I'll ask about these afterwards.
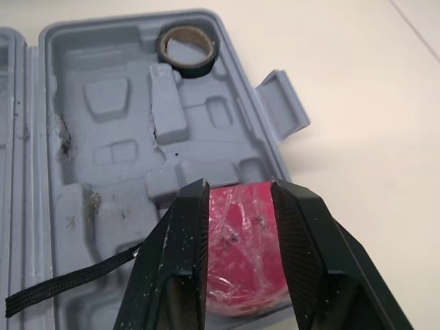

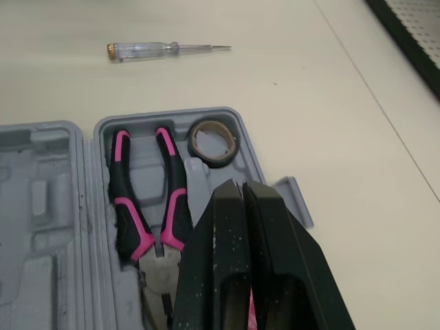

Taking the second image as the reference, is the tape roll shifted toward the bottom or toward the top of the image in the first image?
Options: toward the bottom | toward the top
toward the top
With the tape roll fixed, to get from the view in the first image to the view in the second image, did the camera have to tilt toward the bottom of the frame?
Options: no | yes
no
